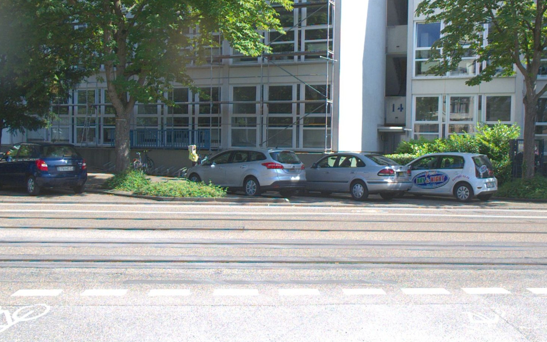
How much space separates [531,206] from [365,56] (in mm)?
14685

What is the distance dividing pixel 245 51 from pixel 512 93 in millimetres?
14773

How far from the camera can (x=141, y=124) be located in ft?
102

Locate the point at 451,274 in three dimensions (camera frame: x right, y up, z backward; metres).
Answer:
(2.24, -1.24, -7.49)

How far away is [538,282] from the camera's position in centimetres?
710

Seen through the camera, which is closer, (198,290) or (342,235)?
(198,290)

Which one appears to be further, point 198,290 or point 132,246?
point 132,246

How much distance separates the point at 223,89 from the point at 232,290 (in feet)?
73.6

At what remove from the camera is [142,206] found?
15.8 m

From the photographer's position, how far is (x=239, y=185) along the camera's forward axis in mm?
18475

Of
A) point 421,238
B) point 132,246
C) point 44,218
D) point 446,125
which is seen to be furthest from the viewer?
point 446,125

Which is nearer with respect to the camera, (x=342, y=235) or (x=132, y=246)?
(x=132, y=246)

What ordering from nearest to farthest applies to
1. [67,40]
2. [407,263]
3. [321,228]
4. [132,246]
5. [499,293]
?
[499,293]
[407,263]
[132,246]
[321,228]
[67,40]

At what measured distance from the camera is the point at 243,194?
777 inches

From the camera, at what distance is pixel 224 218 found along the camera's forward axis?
12776mm

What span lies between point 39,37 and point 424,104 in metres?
22.7

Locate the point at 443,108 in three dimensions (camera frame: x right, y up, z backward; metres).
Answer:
(10.37, 3.65, -36.32)

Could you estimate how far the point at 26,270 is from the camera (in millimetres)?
7510

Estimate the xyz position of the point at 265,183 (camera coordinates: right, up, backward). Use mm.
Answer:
(-220, -355, -17760)

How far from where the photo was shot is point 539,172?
949 inches

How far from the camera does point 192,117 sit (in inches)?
1156

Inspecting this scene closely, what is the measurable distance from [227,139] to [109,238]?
61.5 feet

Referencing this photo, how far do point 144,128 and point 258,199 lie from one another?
15421 millimetres
